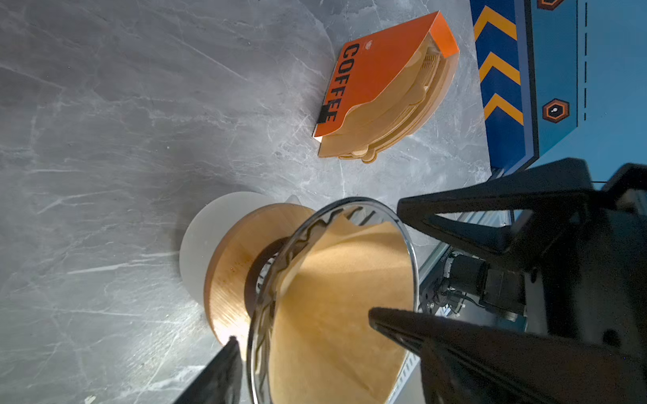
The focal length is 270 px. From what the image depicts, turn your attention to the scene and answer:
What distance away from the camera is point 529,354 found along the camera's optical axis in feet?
0.263

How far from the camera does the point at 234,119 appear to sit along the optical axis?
0.247 m

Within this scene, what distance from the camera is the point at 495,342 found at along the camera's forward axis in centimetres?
8.6

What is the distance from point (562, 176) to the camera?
0.111m

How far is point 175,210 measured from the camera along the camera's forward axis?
0.738 ft

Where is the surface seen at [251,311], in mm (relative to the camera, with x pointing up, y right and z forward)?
(-63, -44, 167)

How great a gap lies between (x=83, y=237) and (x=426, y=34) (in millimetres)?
301

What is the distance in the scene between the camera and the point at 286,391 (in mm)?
118

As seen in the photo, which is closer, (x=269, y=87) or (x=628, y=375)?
(x=628, y=375)

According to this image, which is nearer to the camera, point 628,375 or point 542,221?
point 628,375

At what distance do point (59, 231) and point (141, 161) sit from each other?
2.57 inches

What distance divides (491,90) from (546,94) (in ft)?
0.341

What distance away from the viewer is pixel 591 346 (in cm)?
7.5

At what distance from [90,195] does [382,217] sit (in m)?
0.200

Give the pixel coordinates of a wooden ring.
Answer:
(230, 283)

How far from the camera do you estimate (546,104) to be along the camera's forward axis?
0.533 meters

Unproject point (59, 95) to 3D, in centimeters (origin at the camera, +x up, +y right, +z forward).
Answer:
(6.4, -17.0, 17.9)

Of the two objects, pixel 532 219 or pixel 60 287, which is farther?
pixel 60 287
